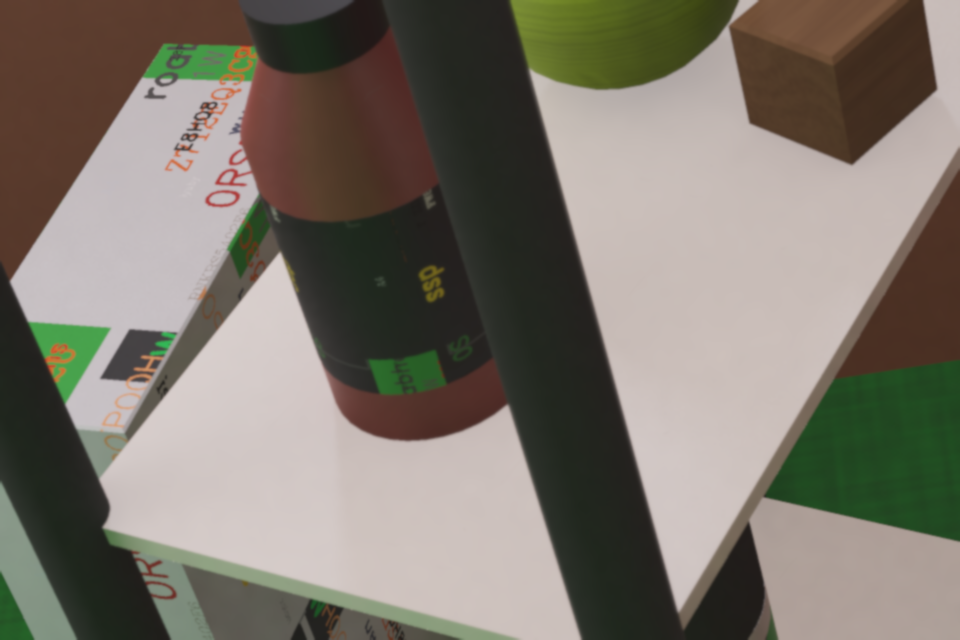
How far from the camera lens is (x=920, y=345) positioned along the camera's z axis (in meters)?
1.48

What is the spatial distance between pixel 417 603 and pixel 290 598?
0.23 metres

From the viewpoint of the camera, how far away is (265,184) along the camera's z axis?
614mm

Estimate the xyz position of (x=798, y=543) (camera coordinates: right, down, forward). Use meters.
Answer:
(0.106, 0.074, 0.950)

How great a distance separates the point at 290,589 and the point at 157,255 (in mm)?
190

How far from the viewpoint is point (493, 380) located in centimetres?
64.7

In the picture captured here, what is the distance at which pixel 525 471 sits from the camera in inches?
25.04

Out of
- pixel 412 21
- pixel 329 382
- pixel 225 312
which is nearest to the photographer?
pixel 412 21

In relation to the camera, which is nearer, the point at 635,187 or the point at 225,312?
the point at 635,187

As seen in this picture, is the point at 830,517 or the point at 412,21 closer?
the point at 412,21

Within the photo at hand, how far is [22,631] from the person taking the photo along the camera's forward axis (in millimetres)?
1012

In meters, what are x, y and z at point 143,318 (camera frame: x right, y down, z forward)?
(-0.092, 0.000, 0.779)

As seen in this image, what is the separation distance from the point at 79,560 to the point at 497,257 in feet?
0.64

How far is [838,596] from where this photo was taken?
92.9 centimetres

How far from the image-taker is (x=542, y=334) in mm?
510

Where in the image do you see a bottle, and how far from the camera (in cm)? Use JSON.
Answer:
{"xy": [364, 221], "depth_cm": 60.8}

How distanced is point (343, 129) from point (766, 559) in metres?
0.39

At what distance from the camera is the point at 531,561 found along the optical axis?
2.017 ft
